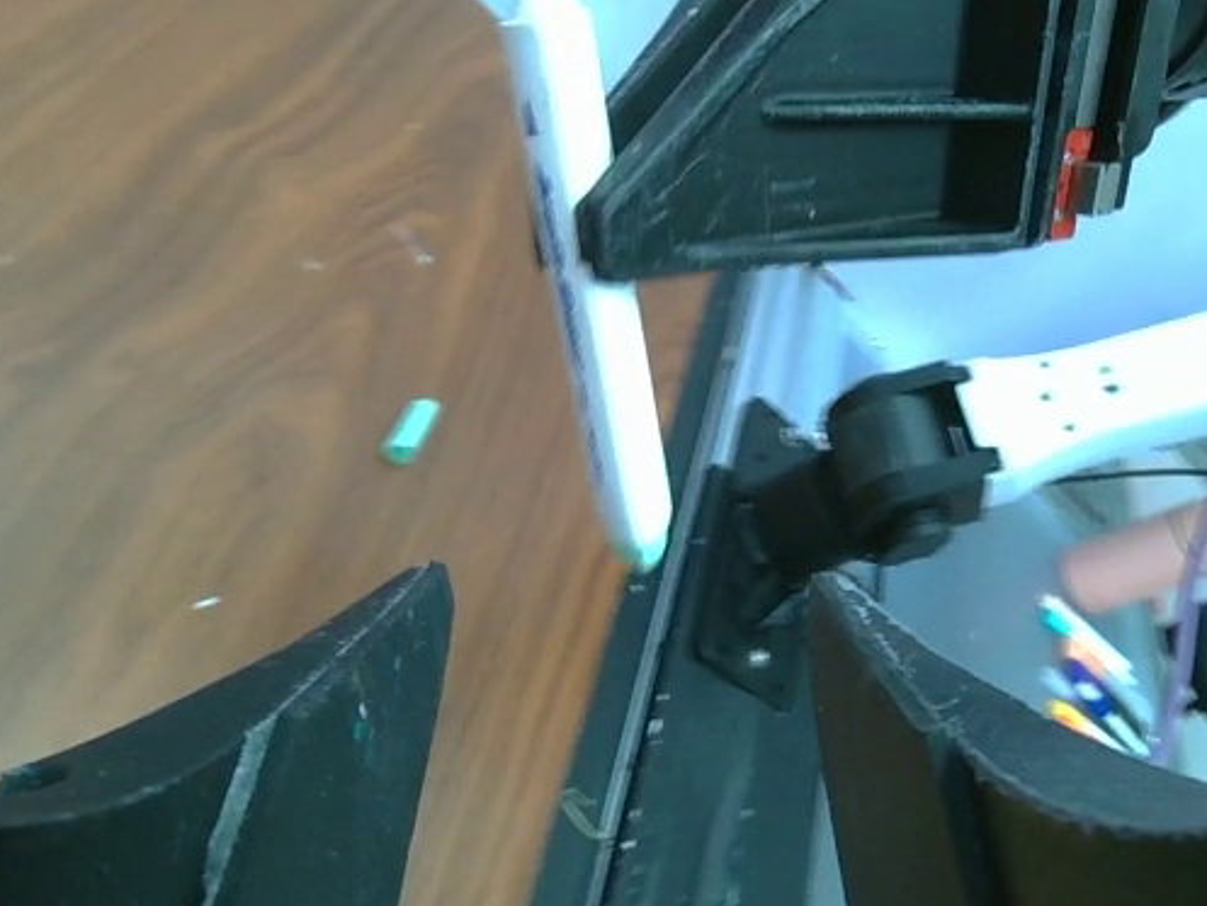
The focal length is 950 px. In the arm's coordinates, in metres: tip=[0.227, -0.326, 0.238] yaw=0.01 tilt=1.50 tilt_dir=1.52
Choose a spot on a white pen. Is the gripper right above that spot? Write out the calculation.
White pen: pixel (552, 44)
Spot straight below the gripper: (158, 853)
Gap right in the picture ≈ -0.047 m, after correcting for the viewing angle (in raw pixels, the point is right of the landing spot)
Gap up in the picture ≈ 0.050 m
Picture right, in the arm's axes = (cos(yaw), sin(yaw)) = (cos(0.01), sin(0.01)) = (1.000, 0.010)
Picture up, in the arm's axes = (-sin(yaw), cos(yaw)) = (-0.010, 1.000)
Move = gap right × picture right + gap up × picture up = -0.047 × (1.000, 0.010) + 0.050 × (-0.010, 1.000) = (-0.048, 0.050) m
New position = tip + move = (0.227, -0.326) + (-0.048, 0.050) = (0.179, -0.276) m
Length of the move = √((-0.048)² + 0.050²) = 0.069 m
Lined up (within 0.02 m)? 0.069 ≥ 0.02, so no
